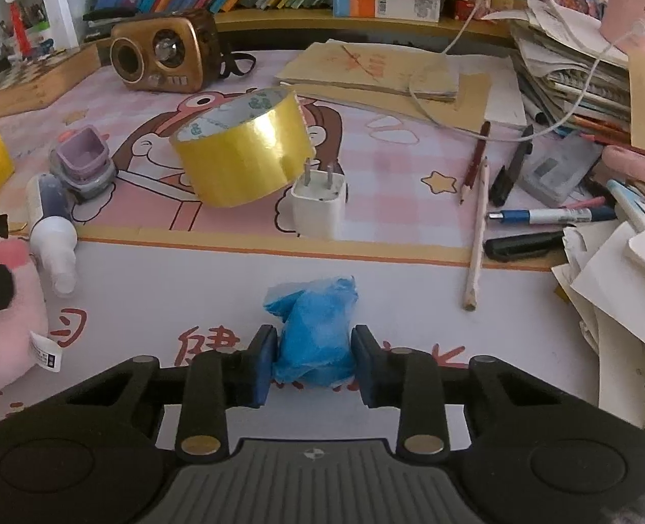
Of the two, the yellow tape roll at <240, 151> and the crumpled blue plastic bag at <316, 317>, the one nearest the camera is the crumpled blue plastic bag.
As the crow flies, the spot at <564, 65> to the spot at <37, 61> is 29 inches.
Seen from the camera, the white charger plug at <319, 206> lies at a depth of 8 inches.
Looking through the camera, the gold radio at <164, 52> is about 13 inches away.
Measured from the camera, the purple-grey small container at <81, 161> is 9 inches away.
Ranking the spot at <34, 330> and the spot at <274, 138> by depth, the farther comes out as the spot at <274, 138>.
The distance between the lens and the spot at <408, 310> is 7 inches.
